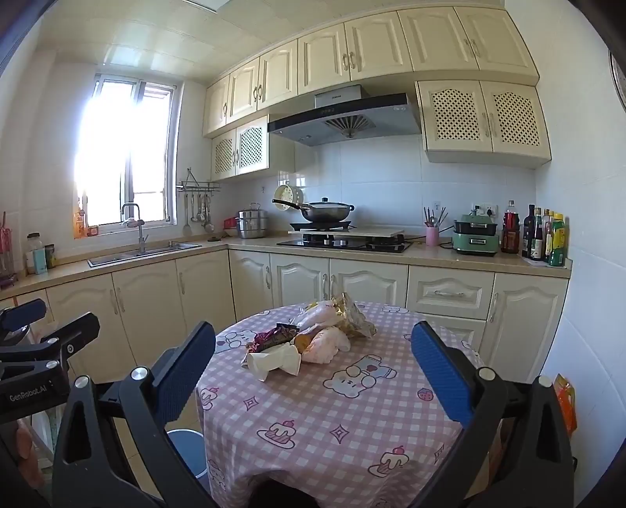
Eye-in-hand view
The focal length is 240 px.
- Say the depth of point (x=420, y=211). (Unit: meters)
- Roughly 1.463 meters from the viewpoint.
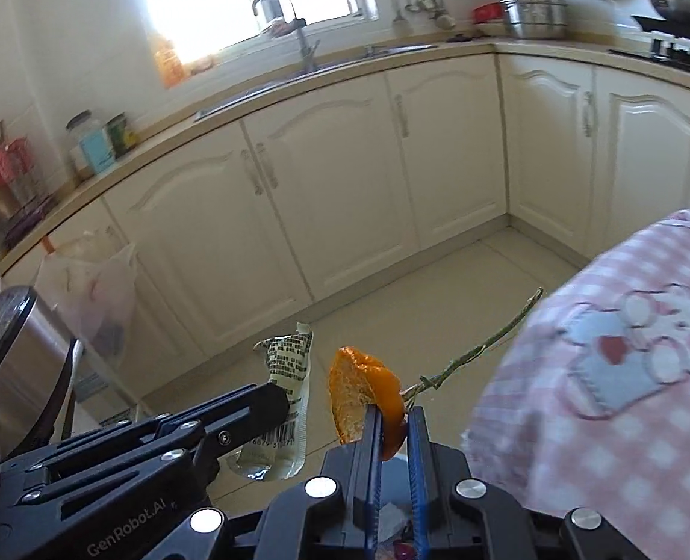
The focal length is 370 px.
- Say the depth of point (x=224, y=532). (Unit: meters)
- Roughly 0.061 meters from the viewpoint.
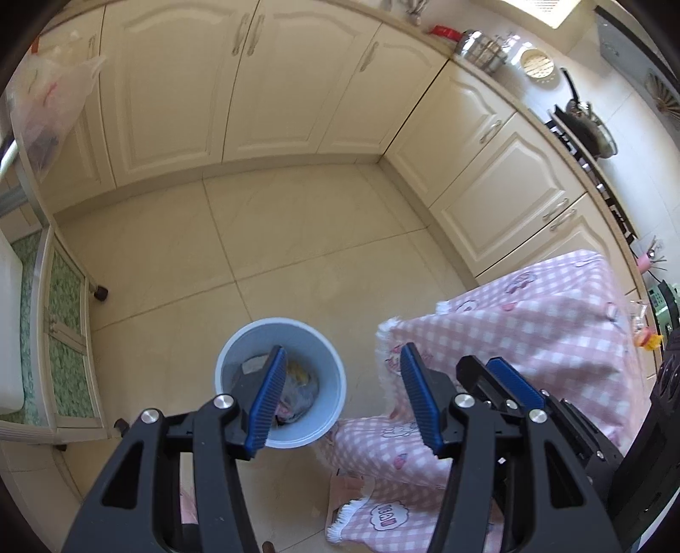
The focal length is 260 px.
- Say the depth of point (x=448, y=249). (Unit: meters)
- Roughly 1.189 meters from the viewpoint.
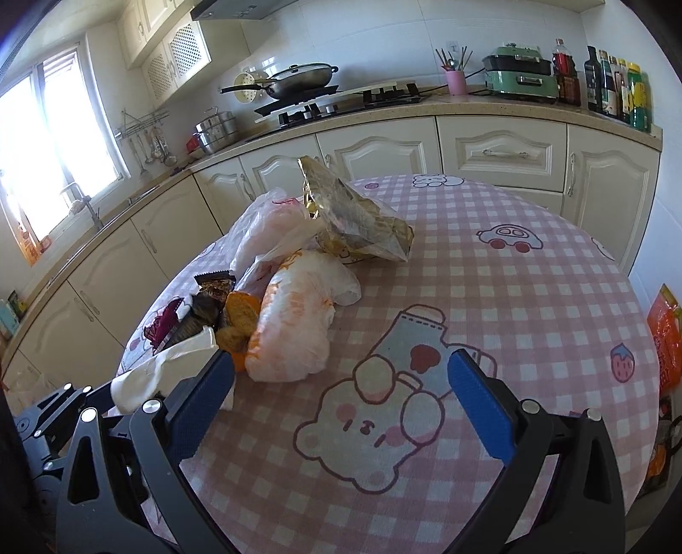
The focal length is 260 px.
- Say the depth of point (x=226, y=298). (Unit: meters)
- Roughly 0.227 meters from the viewpoint.
